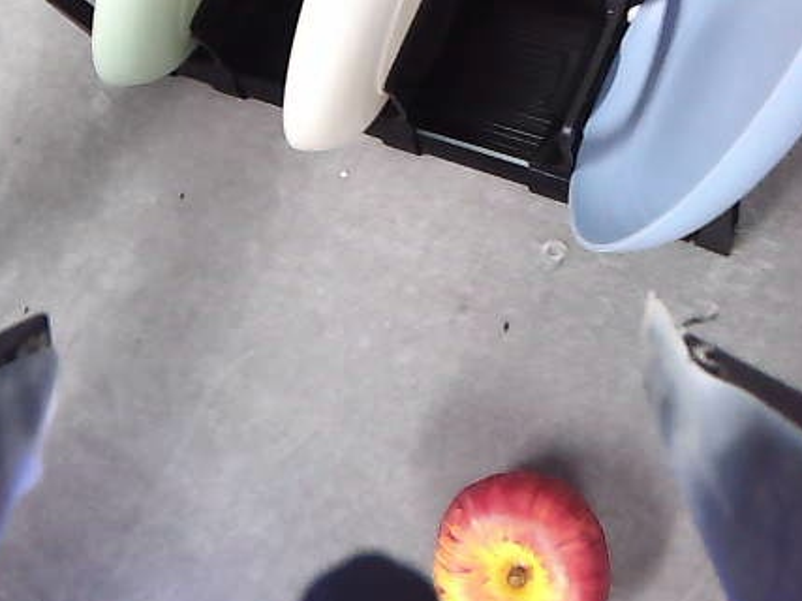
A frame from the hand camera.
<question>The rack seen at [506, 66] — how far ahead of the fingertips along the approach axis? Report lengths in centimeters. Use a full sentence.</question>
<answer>Only counting the approach direction, the rack seen at [506, 66] is forward of the fingertip plane by 33.8 cm.</answer>
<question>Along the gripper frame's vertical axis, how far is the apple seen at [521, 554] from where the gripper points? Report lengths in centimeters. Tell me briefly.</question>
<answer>Shift 18.3 cm down.</answer>
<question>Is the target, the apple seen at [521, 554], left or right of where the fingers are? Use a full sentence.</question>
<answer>The lateral correction needed for the apple seen at [521, 554] is to the right.</answer>
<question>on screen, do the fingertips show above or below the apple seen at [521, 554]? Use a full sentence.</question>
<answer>In the frame, the fingertips are above the apple seen at [521, 554].</answer>
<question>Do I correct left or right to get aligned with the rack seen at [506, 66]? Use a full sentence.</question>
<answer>With the gripper as reference, the rack seen at [506, 66] sits to the right.</answer>
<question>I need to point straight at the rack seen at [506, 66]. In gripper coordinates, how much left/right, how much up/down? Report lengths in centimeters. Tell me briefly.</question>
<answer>The gripper should go 8.2 cm right and 4.0 cm down.</answer>
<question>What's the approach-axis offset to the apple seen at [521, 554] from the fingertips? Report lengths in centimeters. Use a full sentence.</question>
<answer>The forward distance from the fingertips along the gripper's pointing direction to the apple seen at [521, 554] is 13.8 cm.</answer>
